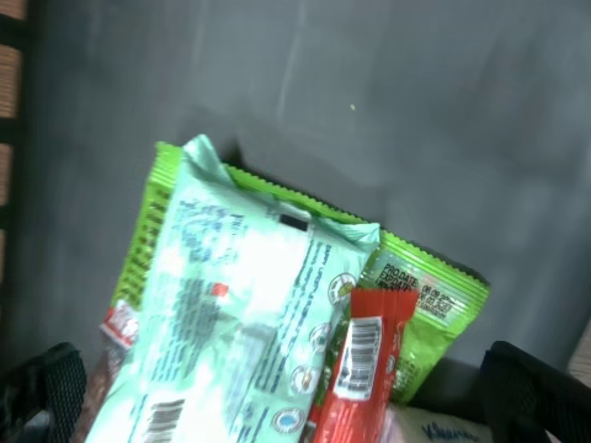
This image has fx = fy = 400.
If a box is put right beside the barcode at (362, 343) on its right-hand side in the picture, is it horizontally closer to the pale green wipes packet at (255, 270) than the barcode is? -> No.
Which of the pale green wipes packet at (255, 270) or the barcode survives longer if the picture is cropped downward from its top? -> The barcode.
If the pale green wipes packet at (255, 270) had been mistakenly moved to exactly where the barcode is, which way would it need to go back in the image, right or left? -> Left.
